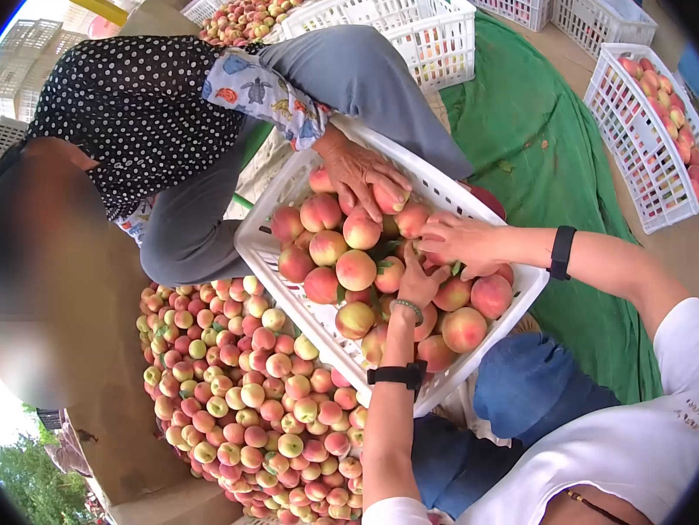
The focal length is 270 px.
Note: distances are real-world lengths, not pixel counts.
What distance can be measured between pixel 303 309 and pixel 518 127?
79.0 centimetres

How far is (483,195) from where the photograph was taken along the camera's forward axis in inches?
24.92

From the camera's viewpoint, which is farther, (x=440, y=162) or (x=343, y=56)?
(x=440, y=162)

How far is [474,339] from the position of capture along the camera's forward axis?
379mm

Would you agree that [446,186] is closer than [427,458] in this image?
No

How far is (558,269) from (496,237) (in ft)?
0.30

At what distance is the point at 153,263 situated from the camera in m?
0.37

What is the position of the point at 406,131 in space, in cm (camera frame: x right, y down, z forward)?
(9.8, -22.2, 41.1)

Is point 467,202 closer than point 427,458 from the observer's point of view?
No

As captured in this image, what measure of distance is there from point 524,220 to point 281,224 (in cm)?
61.6

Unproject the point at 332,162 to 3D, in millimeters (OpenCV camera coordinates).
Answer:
(-30, -178, 457)

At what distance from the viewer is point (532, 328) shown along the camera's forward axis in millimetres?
549

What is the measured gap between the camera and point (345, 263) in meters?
0.48

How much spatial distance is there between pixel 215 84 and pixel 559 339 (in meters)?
0.94

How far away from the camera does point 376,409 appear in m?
0.29

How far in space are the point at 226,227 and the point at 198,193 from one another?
0.10 meters

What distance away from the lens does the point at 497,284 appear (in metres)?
0.39

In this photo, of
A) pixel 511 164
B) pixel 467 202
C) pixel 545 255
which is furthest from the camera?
pixel 511 164

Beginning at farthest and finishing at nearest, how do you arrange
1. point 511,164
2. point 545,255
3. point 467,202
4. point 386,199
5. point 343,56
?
point 511,164 > point 386,199 > point 467,202 > point 343,56 > point 545,255

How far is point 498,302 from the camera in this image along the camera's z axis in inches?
15.15

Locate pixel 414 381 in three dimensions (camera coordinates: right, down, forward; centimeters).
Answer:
(8.7, 15.6, 32.3)

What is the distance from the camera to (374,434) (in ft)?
0.89

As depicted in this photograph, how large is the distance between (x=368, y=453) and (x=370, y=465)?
0.02 m
